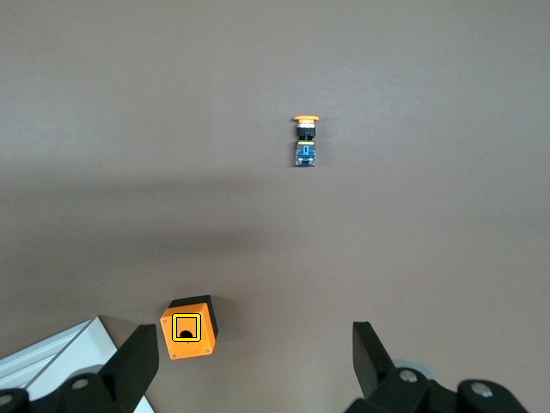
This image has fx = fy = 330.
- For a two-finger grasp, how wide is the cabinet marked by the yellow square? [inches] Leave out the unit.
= 3.4
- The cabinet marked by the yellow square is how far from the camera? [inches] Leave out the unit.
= 21.2
